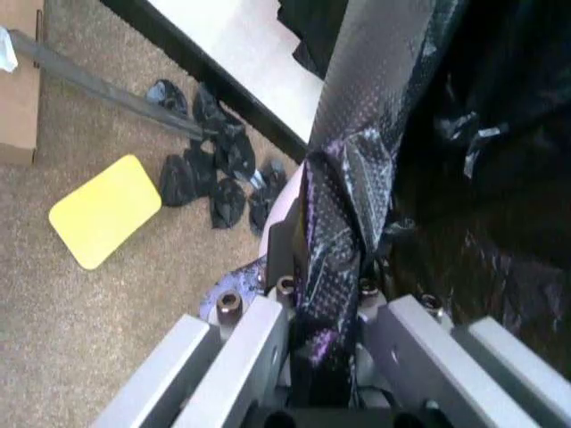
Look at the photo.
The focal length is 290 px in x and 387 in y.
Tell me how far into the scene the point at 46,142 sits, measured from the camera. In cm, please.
About 33.5 cm.
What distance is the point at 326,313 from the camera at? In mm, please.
Looks like 86 mm.
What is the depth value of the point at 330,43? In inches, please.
I'd say 12.9 in.
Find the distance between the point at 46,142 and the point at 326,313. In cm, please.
Approximately 39.3 cm.
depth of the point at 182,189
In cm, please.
Somewhere near 44.1 cm.
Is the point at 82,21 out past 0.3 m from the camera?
Yes.
